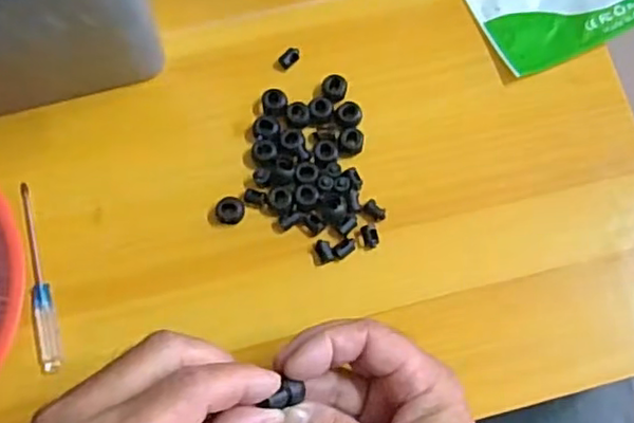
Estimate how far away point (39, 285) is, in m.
0.402
